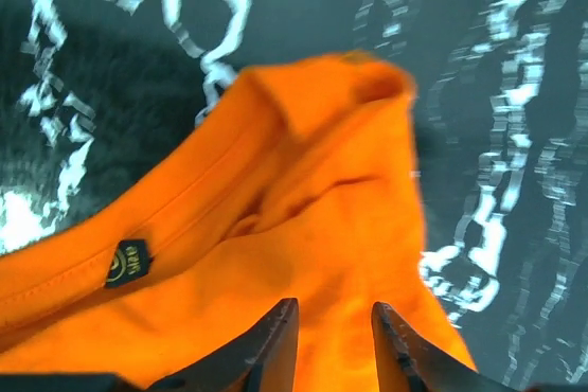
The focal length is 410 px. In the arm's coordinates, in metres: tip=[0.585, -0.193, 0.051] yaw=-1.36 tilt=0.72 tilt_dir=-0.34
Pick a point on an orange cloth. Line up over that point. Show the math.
Orange cloth: at (296, 211)
Spot straight below the gripper: (319, 296)
Offset right in the picture ≈ -0.009 m
Offset up in the picture ≈ 0.034 m
Picture right, in the arm's axes = (cos(yaw), sin(yaw)) = (cos(-1.36), sin(-1.36)) = (0.209, -0.978)
Picture up, in the arm's axes = (-sin(yaw), cos(yaw)) = (0.978, 0.209)
Move = offset right · picture right + offset up · picture up = -0.009 · (0.209, -0.978) + 0.034 · (0.978, 0.209) = (0.031, 0.016) m
New position = tip + move = (0.585, -0.193) + (0.031, 0.016) = (0.616, -0.177) m
Distance to move = √(0.031² + 0.016²) = 0.035 m
Already lined up (within 0.02 m)? 0.035 ≥ 0.02, so no
